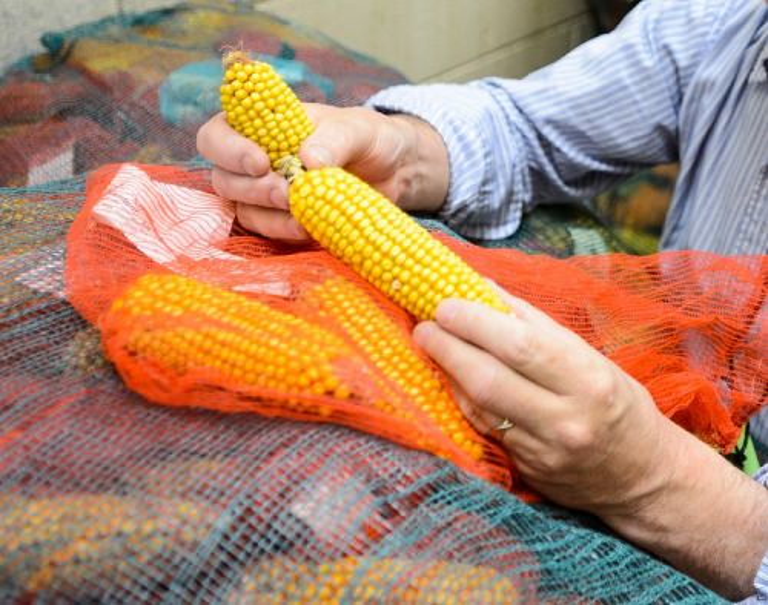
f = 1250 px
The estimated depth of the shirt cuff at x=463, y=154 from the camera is 91.2 centimetres.
